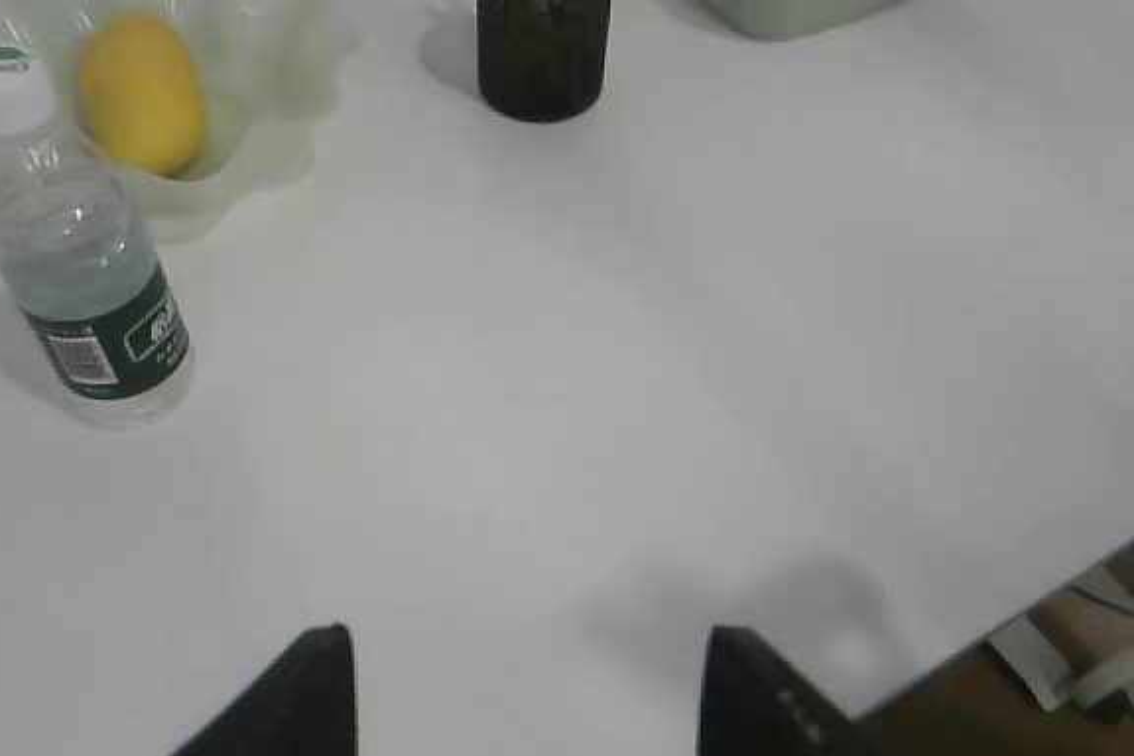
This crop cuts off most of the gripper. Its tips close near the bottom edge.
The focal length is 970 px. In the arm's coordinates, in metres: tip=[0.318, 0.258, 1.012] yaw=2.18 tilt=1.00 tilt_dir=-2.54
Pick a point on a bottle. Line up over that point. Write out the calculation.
Bottle: pixel (63, 227)
Spot straight below the gripper: below the picture
Gap right in the picture ≈ -0.170 m
Gap up in the picture ≈ 0.239 m
Picture right, in the arm's axes = (cos(yaw), sin(yaw)) = (cos(2.18), sin(2.18)) = (-0.572, 0.820)
Picture up, in the arm's axes = (-sin(yaw), cos(yaw)) = (-0.820, -0.572)
Move = gap right · picture right + gap up · picture up = -0.170 · (-0.572, 0.820) + 0.239 · (-0.820, -0.572) = (-0.099, -0.276) m
New position = tip + move = (0.318, 0.258) + (-0.099, -0.276) = (0.219, -0.018) m
Distance to move = √((-0.099)² + (-0.276)²) = 0.293 m
Lined up before moving (within 0.02 m)? 0.293 ≥ 0.02, so no
